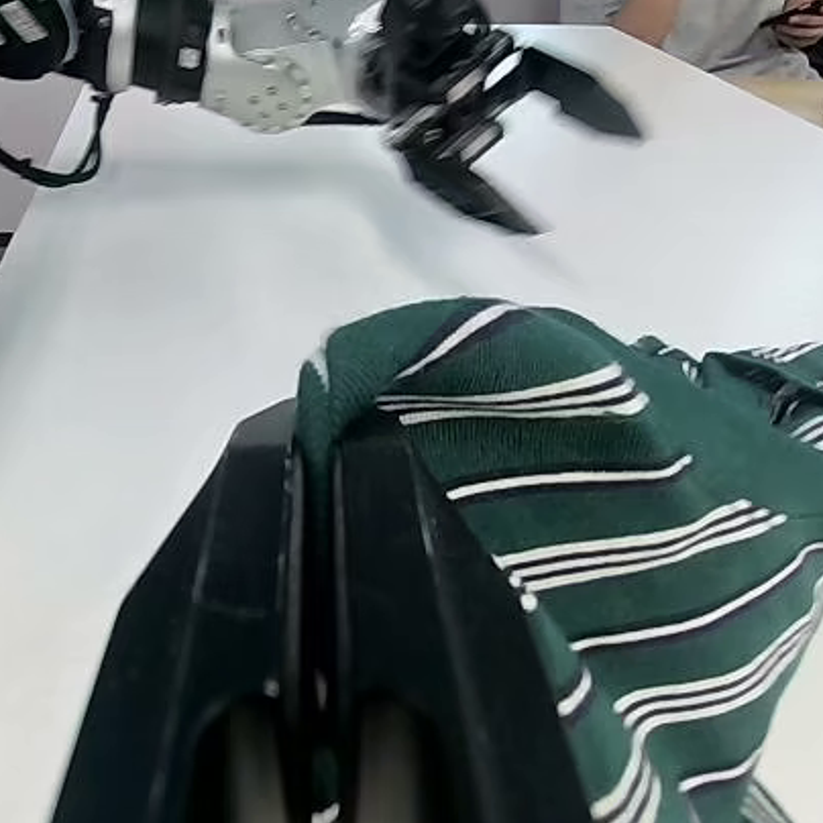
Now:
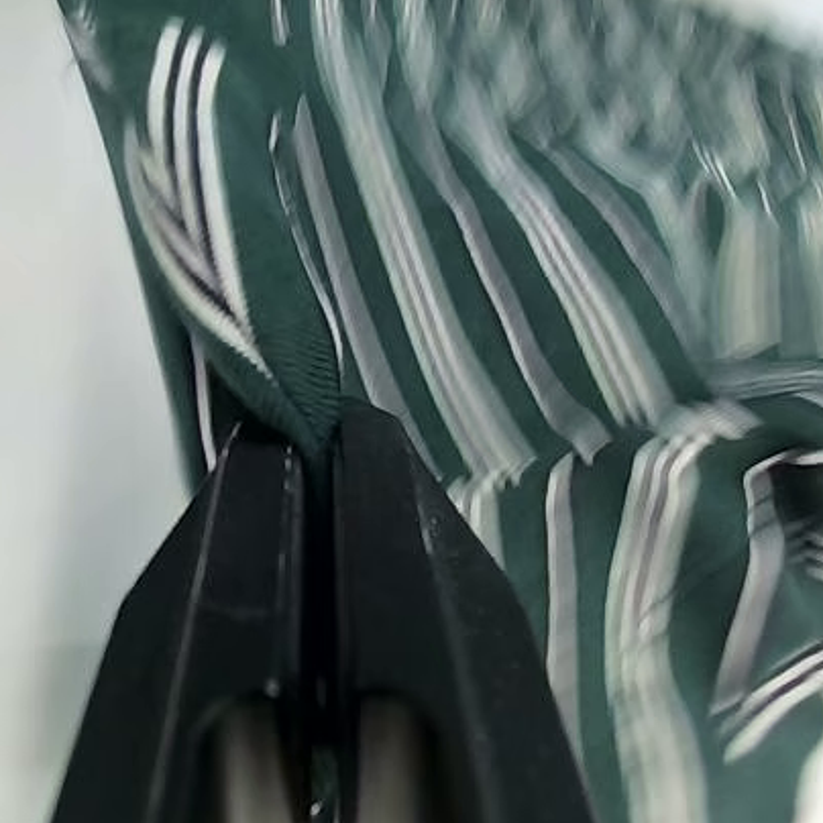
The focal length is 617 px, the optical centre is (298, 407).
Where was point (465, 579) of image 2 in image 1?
on the gripper
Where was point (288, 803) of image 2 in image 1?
on the gripper
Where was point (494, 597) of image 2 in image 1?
on the gripper
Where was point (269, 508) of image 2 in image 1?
on the gripper
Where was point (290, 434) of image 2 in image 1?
on the gripper
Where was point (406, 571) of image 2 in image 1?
on the gripper
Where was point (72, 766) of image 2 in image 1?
on the gripper
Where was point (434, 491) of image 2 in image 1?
on the gripper
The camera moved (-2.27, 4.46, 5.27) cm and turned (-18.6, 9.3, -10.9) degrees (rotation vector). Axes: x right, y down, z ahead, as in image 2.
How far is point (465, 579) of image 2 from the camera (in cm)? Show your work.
Same point in image 1: it moves with the camera, so can't triangulate
Estimated depth ≈ 6.0 cm
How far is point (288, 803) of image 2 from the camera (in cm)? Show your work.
Same point in image 1: it moves with the camera, so can't triangulate
Estimated depth ≈ 5.9 cm
